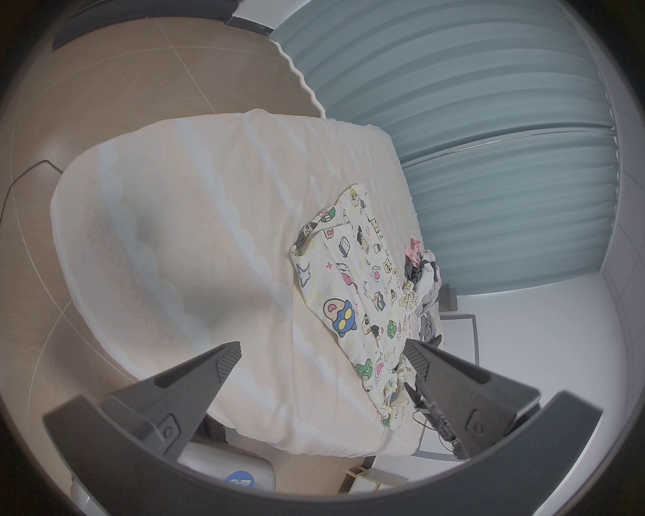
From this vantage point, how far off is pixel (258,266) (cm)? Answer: ~15.4 centimeters.
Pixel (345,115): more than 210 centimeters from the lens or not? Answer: No.
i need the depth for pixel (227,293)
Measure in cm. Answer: ~12.8 centimeters.
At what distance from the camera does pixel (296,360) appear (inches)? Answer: ~6.5 inches.
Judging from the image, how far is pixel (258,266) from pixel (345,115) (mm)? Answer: ~1600 millimeters.
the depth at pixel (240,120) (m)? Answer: ~0.158 meters.
